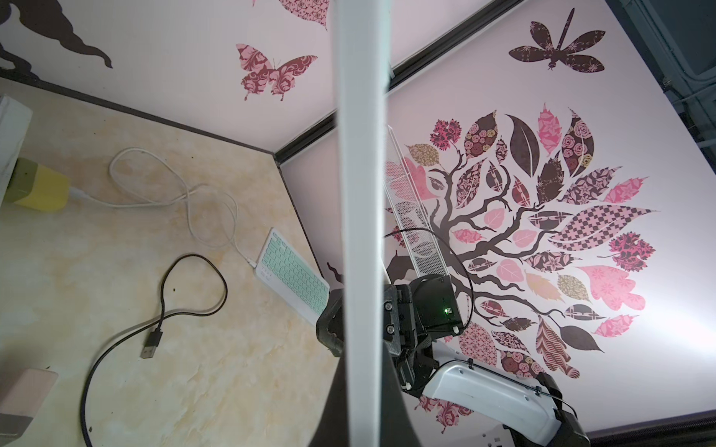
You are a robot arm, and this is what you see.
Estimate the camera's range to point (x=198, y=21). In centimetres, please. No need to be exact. roughly 40 centimeters
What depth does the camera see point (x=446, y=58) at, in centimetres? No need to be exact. roughly 72 centimeters
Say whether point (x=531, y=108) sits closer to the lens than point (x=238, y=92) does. no
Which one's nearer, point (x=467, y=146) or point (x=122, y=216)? point (x=122, y=216)
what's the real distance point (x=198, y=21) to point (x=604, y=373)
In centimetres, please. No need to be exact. roughly 111 centimeters
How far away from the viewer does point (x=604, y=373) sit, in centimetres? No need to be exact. roughly 64 centimeters
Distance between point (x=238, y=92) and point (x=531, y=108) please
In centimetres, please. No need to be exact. roughly 73 centimeters
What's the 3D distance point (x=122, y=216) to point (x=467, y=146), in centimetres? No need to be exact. roughly 76 centimeters
